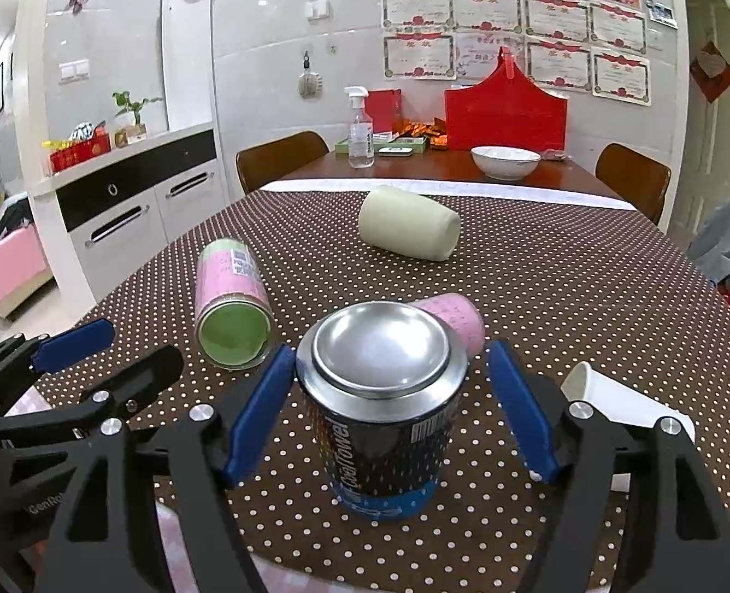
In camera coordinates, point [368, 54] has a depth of 1.060 m.
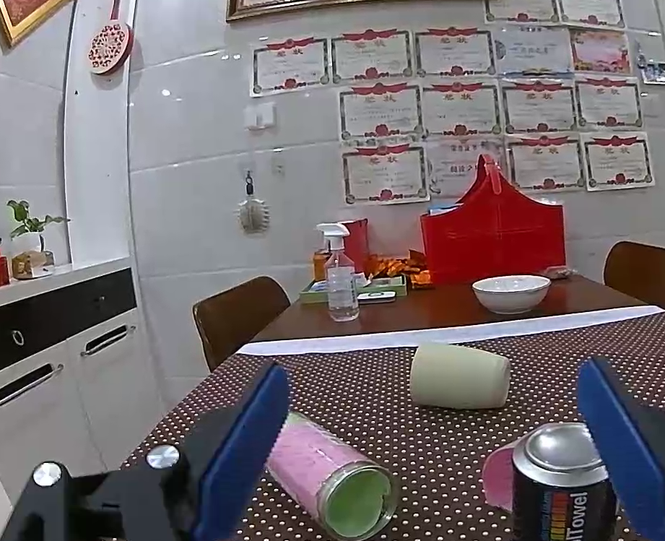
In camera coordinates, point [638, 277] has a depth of 1.008 m.
